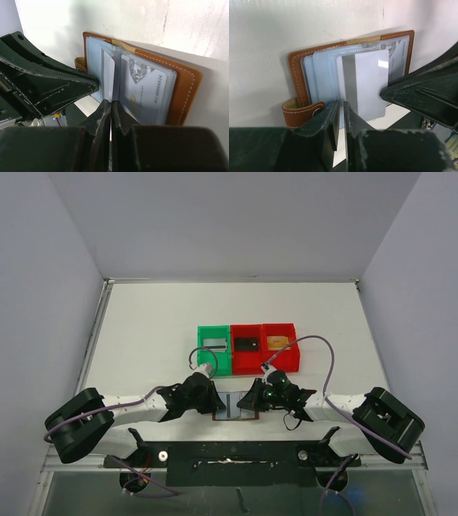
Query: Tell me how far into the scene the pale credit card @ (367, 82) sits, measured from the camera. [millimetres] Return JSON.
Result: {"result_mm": 153}
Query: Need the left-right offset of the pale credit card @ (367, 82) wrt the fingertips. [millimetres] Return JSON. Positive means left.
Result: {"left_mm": -31}
